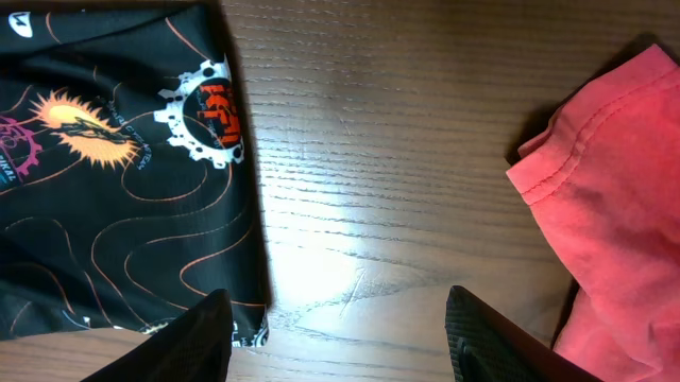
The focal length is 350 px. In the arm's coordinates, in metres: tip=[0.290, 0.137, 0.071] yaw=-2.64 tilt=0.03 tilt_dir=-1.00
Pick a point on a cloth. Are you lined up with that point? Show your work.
Cloth: at (131, 231)
Where the gripper would land: (338, 193)
Gap right in the picture ≈ -0.101 m
Gap up in the picture ≈ -0.016 m
Picture right, in the arm's axes = (cos(yaw), sin(yaw)) = (cos(-2.64), sin(-2.64)) = (-0.877, -0.481)
Picture up, in the arm's axes = (-sin(yaw), cos(yaw)) = (0.481, -0.877)
Move = gap right * picture right + gap up * picture up = -0.101 * (-0.877, -0.481) + (-0.016) * (0.481, -0.877) = (0.081, 0.063) m
New position = tip + move = (0.290, 0.137) + (0.081, 0.063) = (0.371, 0.200) m
Length of the move = sqrt(0.081^2 + 0.063^2) = 0.103 m
Lined up (within 0.02 m)? 0.103 >= 0.02, so no
